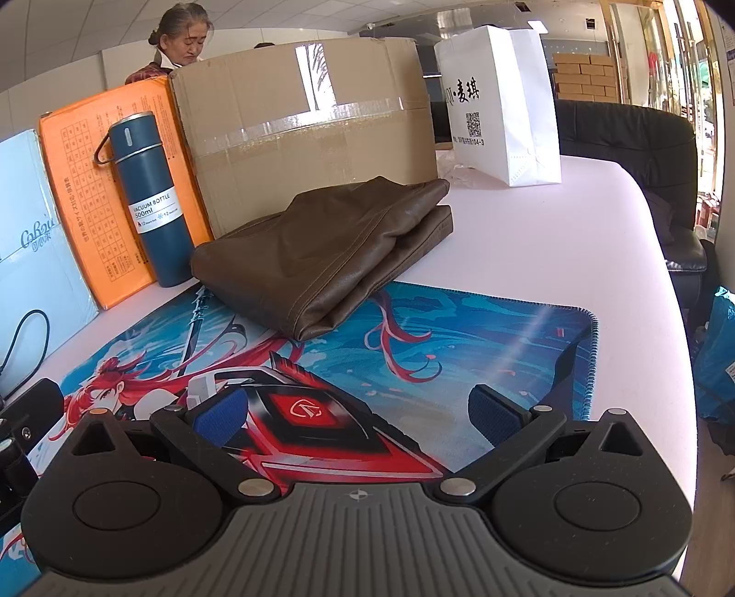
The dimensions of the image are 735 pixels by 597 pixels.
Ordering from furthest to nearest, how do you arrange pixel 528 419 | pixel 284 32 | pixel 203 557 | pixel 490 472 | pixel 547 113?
pixel 284 32
pixel 547 113
pixel 528 419
pixel 490 472
pixel 203 557

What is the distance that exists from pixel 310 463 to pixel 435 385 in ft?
0.250

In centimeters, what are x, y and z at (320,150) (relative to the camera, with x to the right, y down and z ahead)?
(-5.3, -23.3, 47.6)

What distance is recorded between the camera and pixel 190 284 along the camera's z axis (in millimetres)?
387

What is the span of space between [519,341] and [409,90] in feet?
1.630

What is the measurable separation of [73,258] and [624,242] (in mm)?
632

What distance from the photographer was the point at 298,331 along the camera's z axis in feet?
0.690

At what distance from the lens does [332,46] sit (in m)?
0.418

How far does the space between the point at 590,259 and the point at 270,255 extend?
289 millimetres

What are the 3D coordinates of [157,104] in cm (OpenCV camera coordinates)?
(-27.2, -27.7, 35.5)

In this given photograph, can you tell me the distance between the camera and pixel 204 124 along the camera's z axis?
1.256 ft

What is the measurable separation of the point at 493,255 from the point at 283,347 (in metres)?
0.197

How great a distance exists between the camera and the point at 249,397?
0.196m

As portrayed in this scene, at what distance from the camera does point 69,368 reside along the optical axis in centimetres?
26.4

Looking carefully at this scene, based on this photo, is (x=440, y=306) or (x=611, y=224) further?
(x=611, y=224)

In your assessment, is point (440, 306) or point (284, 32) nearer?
point (440, 306)

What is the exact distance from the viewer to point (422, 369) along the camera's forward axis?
0.189 m

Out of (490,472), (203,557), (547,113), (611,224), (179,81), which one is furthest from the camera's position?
(547,113)

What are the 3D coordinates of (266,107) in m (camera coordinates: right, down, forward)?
(-0.125, -0.278, 0.412)

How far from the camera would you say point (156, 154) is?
0.328 meters

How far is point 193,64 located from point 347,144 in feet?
0.882

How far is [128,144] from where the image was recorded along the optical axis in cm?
29.7

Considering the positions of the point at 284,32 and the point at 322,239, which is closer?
the point at 322,239
